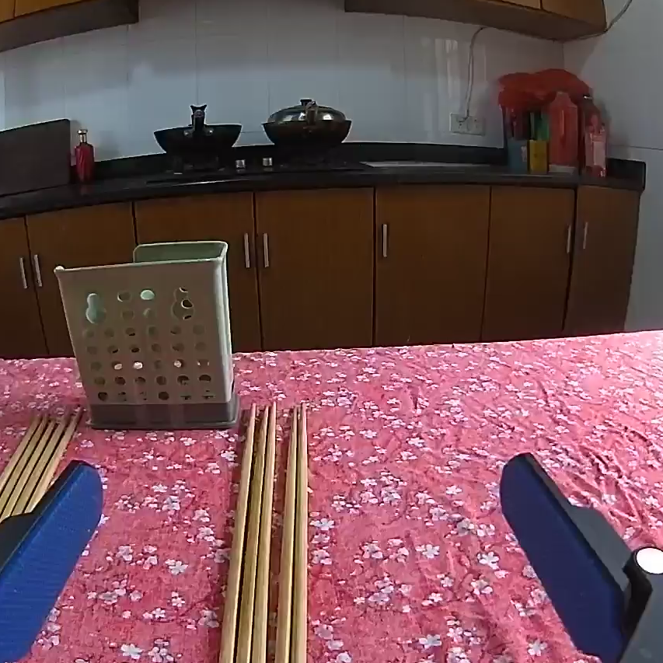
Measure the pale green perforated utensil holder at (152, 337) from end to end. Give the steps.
True span ≈ 15.6 cm
Edges: (140, 246), (153, 429)
Span in the image = sqrt((153 - 140)^2 + (429 - 246)^2) = 183 px
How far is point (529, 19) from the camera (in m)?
1.598
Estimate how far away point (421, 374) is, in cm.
47.5
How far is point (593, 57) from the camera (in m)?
1.657
